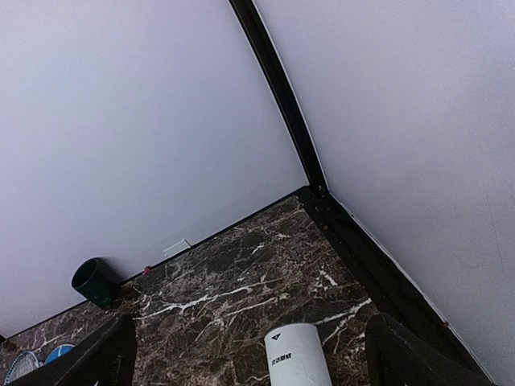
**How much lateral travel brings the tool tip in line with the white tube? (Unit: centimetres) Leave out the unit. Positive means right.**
4.7

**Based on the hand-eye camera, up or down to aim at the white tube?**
down

